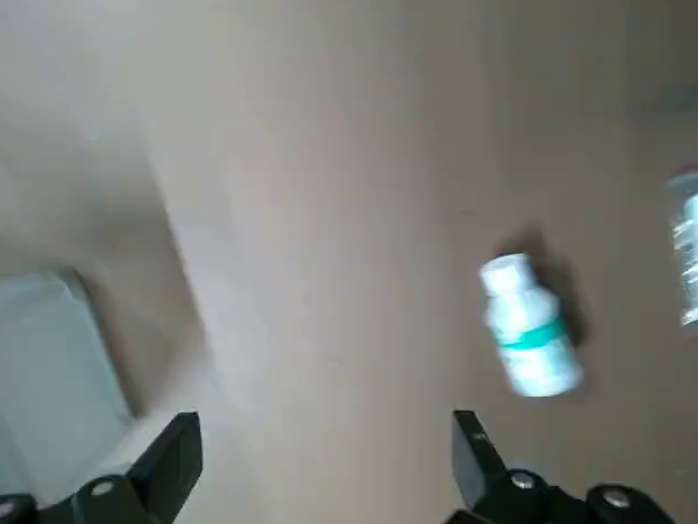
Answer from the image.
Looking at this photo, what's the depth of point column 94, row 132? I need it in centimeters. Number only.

34.1

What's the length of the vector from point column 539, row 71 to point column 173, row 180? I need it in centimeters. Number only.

28.1

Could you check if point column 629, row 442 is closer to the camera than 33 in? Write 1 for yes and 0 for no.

1

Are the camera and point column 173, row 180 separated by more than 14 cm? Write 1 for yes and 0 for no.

1

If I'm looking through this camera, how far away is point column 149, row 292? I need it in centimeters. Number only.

37.2

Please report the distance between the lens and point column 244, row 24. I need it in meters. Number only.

0.307

